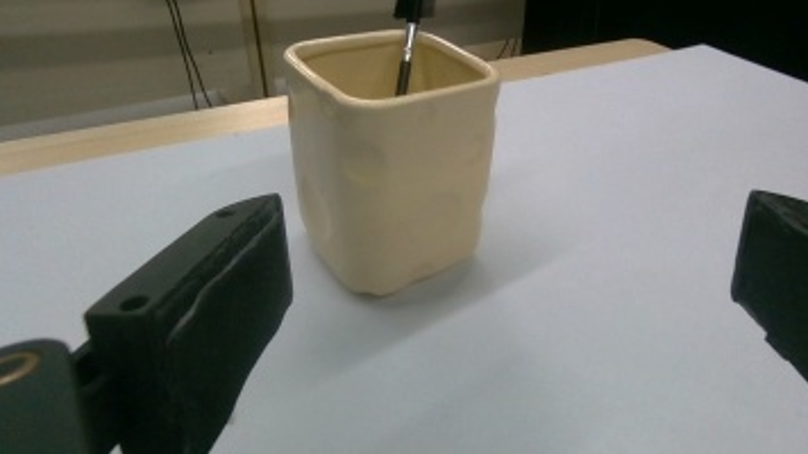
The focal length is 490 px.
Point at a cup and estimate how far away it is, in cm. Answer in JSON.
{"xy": [391, 153], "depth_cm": 19.8}
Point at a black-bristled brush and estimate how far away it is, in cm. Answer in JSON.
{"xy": [414, 7], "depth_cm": 25.6}
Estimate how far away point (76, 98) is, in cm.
118.6
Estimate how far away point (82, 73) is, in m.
1.168
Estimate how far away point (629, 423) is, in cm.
20.4
